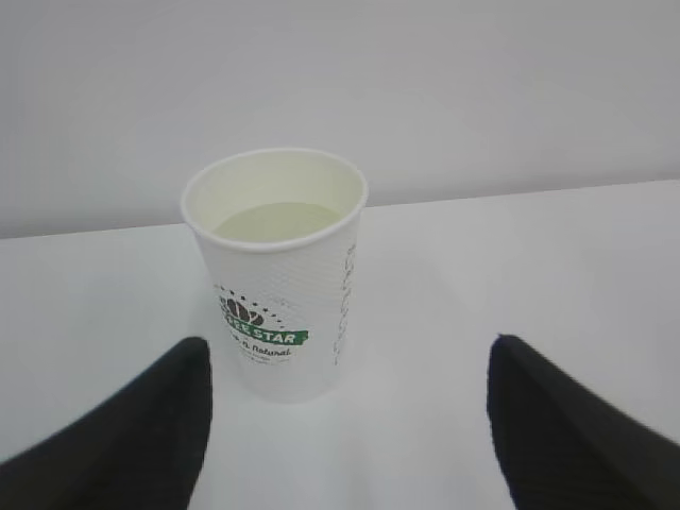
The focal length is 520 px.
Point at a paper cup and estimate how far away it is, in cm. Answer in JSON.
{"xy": [284, 291], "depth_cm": 21.8}
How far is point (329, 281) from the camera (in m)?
0.23
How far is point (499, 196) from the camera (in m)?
0.45
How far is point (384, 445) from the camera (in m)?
0.26
